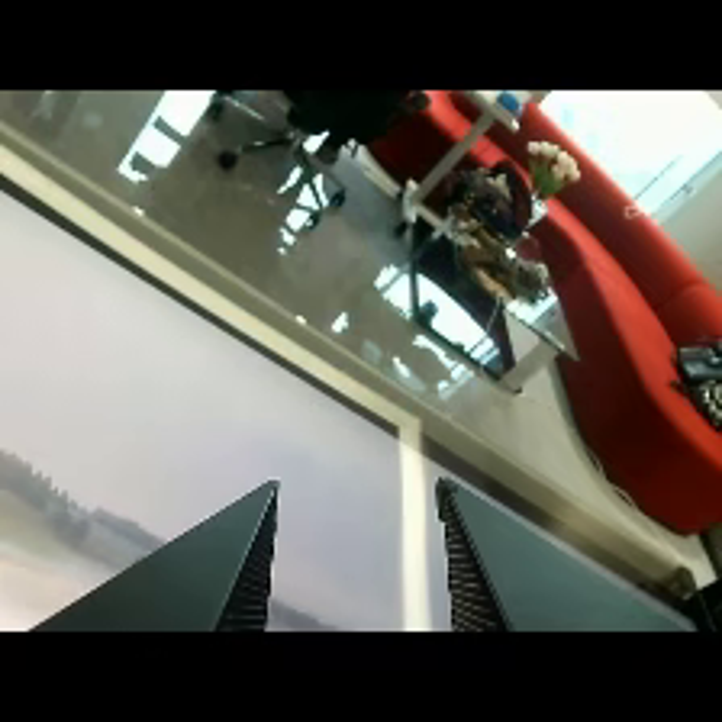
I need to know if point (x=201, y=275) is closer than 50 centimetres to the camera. no
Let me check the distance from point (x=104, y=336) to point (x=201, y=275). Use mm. Somewhere around 247 millimetres.
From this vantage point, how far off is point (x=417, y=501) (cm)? Roughly 101.2 centimetres from the viewpoint.
